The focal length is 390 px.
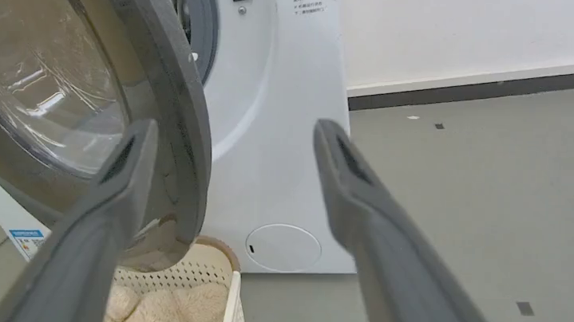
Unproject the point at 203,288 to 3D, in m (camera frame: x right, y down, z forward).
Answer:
(-0.125, 0.187, 0.588)

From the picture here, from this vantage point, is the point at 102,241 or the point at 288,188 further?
the point at 288,188

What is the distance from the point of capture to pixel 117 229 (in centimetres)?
7.9

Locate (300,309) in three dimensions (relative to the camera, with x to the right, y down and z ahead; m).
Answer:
(0.018, 0.228, 0.641)

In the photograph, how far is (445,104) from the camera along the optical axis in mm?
1034

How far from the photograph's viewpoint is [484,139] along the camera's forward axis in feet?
2.969

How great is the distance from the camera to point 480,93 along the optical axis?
3.262ft

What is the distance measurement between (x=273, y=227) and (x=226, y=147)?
0.153 m

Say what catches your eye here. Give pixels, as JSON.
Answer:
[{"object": "grey rubber ring", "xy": [200, 9]}]

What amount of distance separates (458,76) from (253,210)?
0.662 metres

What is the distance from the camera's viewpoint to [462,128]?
94.7cm

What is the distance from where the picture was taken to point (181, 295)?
570 mm

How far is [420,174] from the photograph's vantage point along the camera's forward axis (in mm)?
847

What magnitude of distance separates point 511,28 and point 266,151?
70.7 cm

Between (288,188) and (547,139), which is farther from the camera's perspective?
(547,139)

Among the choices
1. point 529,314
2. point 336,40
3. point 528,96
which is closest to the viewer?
point 336,40

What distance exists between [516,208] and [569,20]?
0.454 m

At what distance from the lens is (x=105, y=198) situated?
0.258 ft
